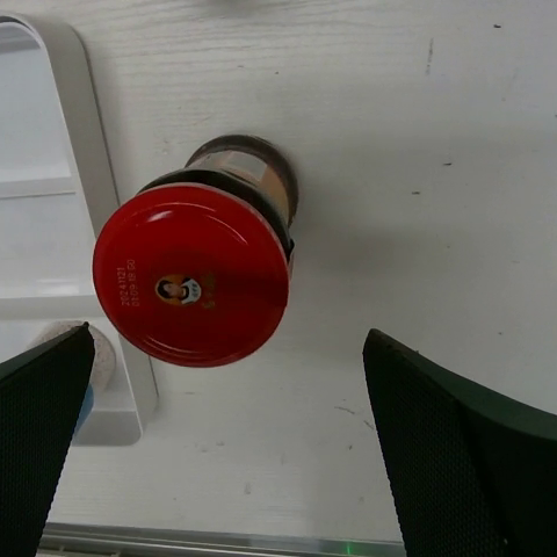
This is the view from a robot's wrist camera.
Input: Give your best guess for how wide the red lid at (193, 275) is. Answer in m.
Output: 0.065
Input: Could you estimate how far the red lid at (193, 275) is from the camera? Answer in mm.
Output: 147
